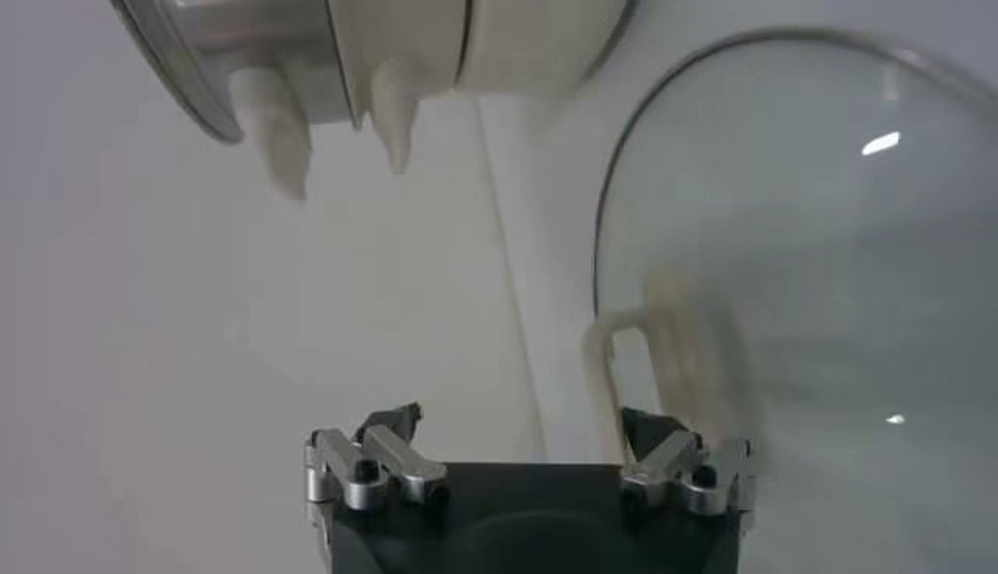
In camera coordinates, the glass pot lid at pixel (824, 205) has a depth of 7.5 in.
